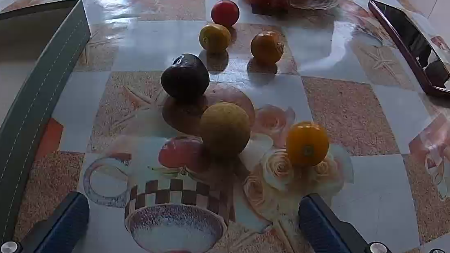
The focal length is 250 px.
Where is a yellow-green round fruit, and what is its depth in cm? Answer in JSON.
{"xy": [225, 129], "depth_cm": 11.5}
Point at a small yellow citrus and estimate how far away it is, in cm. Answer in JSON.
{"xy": [214, 38], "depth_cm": 16.3}
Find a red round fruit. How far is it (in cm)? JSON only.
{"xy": [225, 12], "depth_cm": 18.1}
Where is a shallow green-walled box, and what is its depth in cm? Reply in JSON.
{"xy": [43, 104], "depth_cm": 13.1}
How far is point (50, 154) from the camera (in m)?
0.127
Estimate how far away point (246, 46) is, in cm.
18.1
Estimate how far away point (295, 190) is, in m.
0.117
